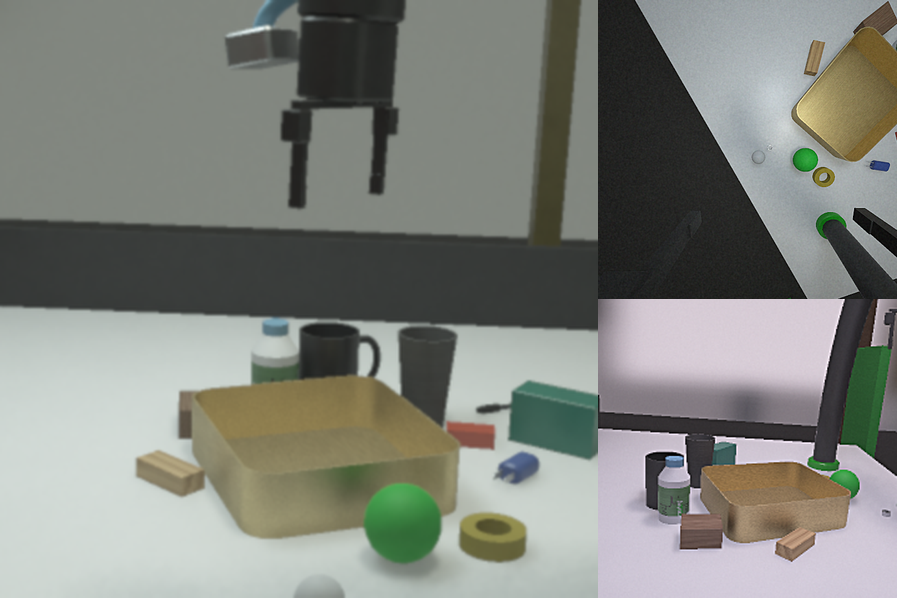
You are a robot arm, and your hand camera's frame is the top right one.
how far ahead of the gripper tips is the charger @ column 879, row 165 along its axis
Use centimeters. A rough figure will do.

29 centimeters

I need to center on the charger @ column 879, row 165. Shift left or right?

right

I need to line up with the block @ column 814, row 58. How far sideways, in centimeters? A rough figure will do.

13 centimeters right

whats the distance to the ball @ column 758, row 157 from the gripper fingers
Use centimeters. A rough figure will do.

28 centimeters

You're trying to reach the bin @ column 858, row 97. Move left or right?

right

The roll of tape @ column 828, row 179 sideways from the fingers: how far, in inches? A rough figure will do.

8 inches right

